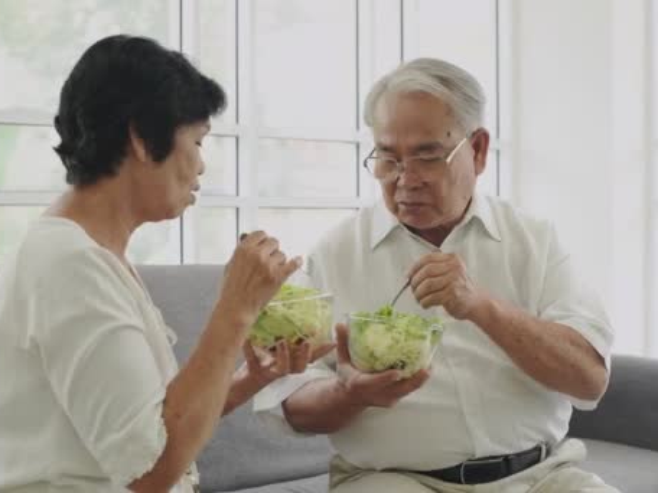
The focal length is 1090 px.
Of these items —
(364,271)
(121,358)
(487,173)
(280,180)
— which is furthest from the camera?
(487,173)

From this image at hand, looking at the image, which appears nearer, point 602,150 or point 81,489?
point 81,489

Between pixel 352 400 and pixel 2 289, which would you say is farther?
pixel 352 400

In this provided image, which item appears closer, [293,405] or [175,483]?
[175,483]

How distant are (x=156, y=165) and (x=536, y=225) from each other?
0.99 m

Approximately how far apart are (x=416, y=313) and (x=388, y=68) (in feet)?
7.00

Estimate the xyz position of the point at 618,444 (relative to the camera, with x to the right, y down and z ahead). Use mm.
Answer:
(862, 591, 3278)

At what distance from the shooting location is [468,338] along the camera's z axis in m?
2.26

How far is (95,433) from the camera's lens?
1.48 m

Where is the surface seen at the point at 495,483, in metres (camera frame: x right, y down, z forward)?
(0.32, 0.46, 2.14)

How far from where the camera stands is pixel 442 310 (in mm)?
2271

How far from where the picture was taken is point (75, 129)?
1671mm

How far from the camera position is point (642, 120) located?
14.5 feet

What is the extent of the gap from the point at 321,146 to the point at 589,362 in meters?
1.97

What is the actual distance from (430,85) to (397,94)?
7 centimetres

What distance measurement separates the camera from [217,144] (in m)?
3.63

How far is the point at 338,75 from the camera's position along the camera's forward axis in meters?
4.07

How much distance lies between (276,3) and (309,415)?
2098 mm

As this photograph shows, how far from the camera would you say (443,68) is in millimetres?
2262

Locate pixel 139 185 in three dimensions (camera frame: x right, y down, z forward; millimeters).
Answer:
(-292, -94, 1678)

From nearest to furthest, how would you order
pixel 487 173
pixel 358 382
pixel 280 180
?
pixel 358 382 < pixel 280 180 < pixel 487 173

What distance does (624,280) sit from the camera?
436cm

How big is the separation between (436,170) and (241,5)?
166 centimetres
